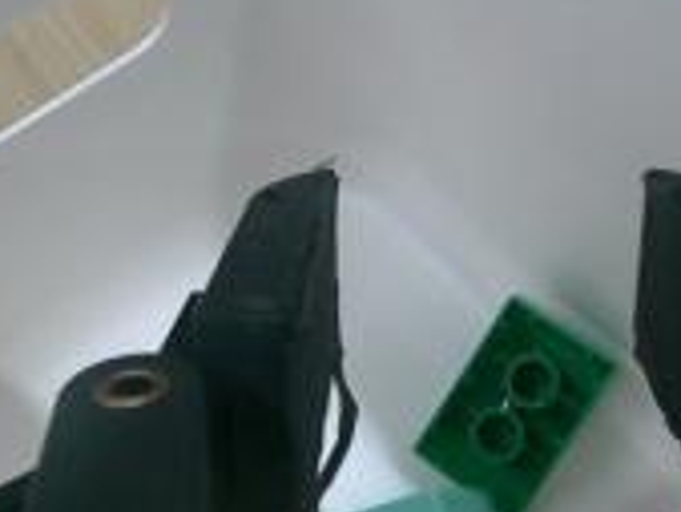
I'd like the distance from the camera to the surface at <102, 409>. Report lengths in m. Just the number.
0.07
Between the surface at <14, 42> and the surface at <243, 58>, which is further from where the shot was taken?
surface at <14, 42>
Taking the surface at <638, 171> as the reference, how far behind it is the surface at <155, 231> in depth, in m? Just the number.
0.09
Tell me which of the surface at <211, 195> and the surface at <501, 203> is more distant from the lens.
surface at <211, 195>
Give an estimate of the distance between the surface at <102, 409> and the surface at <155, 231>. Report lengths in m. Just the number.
0.19
